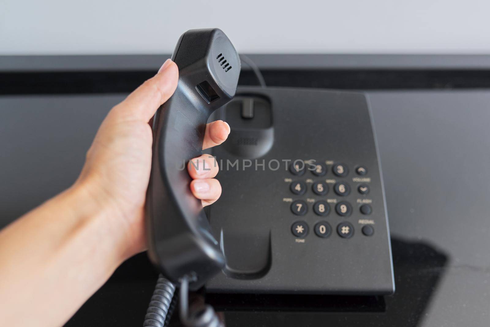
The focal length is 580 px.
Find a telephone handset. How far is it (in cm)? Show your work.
Position in the image: (181, 146)
Edge pixels: (173, 281), (202, 30)
Span in pixels = √((202 - 173)² + (281 - 30)²) = 253 px
True span ≈ 19.5 cm
Depth = focal length × true span / span in pixels = 580 × 19.5 / 253 = 44.7 cm
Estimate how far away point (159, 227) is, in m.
0.400
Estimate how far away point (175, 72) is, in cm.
46.5
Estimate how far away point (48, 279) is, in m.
0.415
